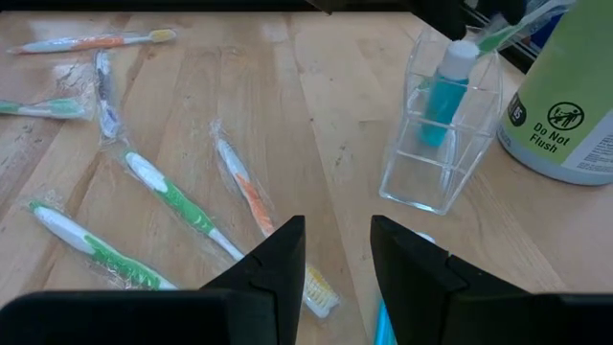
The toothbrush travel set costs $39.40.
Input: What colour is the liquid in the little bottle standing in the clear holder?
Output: Blue-green
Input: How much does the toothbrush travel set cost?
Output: The toothbrush travel set costs $39.40.
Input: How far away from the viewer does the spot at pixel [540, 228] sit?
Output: 9.2 inches
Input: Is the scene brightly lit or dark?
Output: Bright
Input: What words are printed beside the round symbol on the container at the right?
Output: "Do Not Flush"
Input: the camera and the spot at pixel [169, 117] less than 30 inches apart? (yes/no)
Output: yes
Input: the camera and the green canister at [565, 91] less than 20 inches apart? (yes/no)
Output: yes
